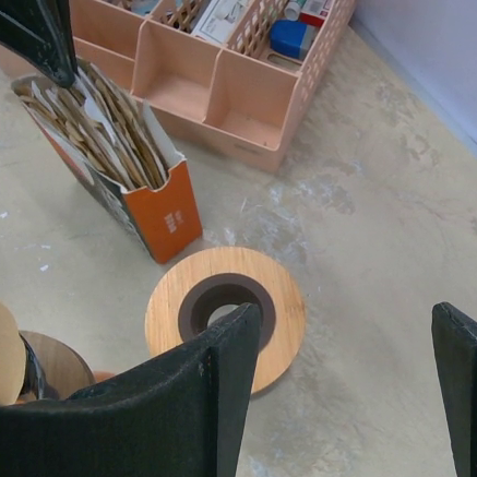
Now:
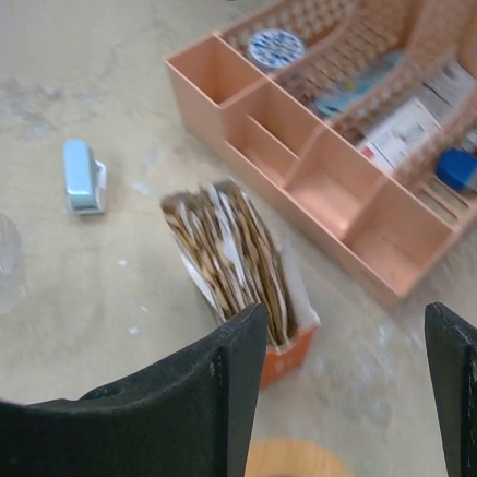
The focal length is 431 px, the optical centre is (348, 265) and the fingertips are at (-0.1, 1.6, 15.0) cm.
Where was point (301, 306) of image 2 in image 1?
[169, 152]
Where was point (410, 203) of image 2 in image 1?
[251, 65]
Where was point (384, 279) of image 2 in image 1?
[257, 143]
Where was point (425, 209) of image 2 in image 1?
[265, 65]
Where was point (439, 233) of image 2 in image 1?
[287, 85]
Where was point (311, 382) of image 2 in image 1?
[226, 249]
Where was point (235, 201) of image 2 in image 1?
[88, 75]
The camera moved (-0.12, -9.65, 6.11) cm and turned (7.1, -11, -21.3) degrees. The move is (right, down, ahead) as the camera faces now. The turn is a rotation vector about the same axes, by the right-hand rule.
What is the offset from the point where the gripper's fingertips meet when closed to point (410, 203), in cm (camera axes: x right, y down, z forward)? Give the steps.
Same point in image 1: (251, 65)
Lens distortion: small
Without the rotation = (251, 65) rotated by (-7.1, 11, 21.3) degrees = (401, 122)
Shift in y = 122 − 203 = -81 px
Pixels from centre = 122 − 265 = -143 px
Depth = (focal length × move down − pixels from centre × move ahead) / shift = (431 × (-9.65) − (-143) × 6.11) / (-81) = (-4159.15 − (-873.73)) / (-81) = -3285.42 / (-81) = 40.6 cm
Right of the camera = (x − centre x) × depth / focal length = (410 − 348) × 40.6 / 431 = 5.8 cm
Down from the camera = (y − centre y) × depth / focal length = (203 − 265) × 40.6 / 431 = -5.8 cm
From the fingertips = (right, down, depth) − fingertips = (5.8, -5.8, 40.6) − (-0.1, 1.6, 15.0) = (5.9, -7.4, 25.6) cm
If I closed now, would that point be between the fingertips? no
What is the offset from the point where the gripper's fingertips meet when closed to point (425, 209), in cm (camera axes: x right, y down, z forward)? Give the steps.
Same point in image 1: (265, 65)
Lens distortion: small
Without the rotation = (265, 65) rotated by (-7.1, 11, 21.3) degrees = (413, 126)
Shift in y = 126 − 209 = -83 px
Pixels from centre = 126 − 265 = -139 px
Depth = (focal length × move down − pixels from centre × move ahead) / shift = (431 × (-9.65) − (-139) × 6.11) / (-83) = (-4159.15 − (-849.29)) / (-83) = -3309.86 / (-83) = 39.9 cm
Right of the camera = (x − centre x) × depth / focal length = (425 − 348) × 39.9 / 431 = 7.1 cm
Down from the camera = (y − centre y) × depth / focal length = (209 − 265) × 39.9 / 431 = -5.2 cm
From the fingertips = (right, down, depth) − fingertips = (7.1, -5.2, 39.9) − (-0.1, 1.6, 15.0) = (7.2, -6.8, 24.9) cm
If I closed now, would that point be between the fingertips? no
